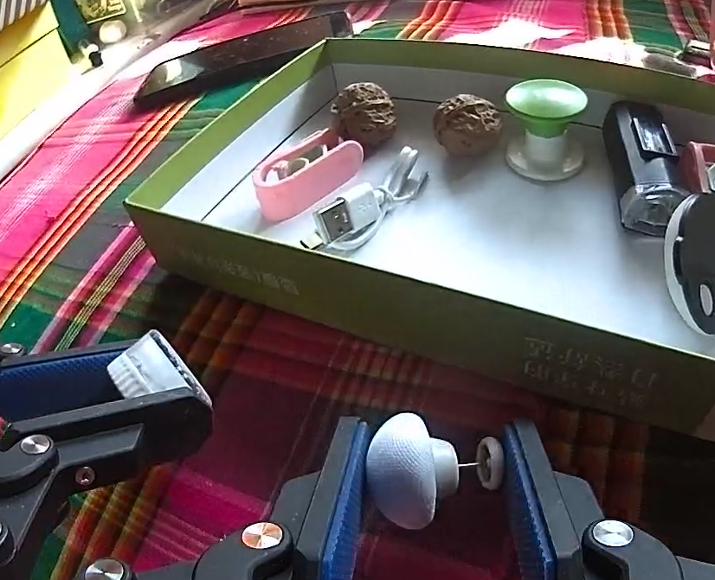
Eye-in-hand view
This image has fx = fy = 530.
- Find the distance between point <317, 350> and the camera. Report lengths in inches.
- 6.7 in
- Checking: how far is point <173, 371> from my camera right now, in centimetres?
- 13.1 cm
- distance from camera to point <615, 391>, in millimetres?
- 121 mm
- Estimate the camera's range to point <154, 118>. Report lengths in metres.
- 0.327 m
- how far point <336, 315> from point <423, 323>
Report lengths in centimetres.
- 3.2 cm
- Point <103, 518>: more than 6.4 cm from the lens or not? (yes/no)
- yes
